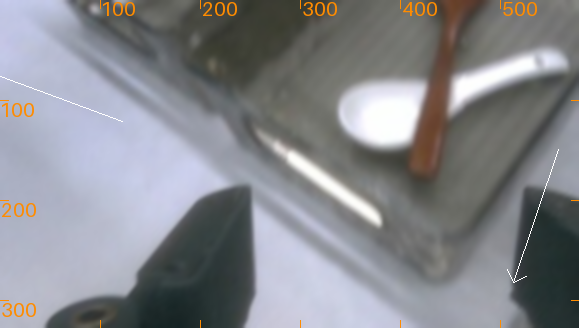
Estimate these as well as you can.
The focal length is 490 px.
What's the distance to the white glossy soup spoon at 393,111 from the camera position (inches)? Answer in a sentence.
In this image, the depth of the white glossy soup spoon at 393,111 is roughly 10.3 inches.
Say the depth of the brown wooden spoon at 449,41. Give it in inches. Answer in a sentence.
The distance from the camera to the brown wooden spoon at 449,41 is 10.7 inches.
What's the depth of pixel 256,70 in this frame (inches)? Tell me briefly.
Looking through the camera, pixel 256,70 is about 12.3 inches away.
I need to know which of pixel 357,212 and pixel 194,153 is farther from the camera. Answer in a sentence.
From the camera's viewpoint, the farther of pixel 357,212 and pixel 194,153 is pixel 194,153.
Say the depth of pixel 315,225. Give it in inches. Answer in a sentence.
Seen from the camera, pixel 315,225 lies at a depth of 10.3 inches.
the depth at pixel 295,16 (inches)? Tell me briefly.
From the lens, pixel 295,16 is about 12.4 inches away.
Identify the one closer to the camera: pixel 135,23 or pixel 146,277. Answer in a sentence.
Weighing pixel 135,23 against pixel 146,277 for camera distance, the nearer is pixel 146,277.
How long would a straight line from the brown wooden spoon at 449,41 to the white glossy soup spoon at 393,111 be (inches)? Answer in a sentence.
The segment joining the brown wooden spoon at 449,41 and the white glossy soup spoon at 393,111 has a length of 2.2 inches.
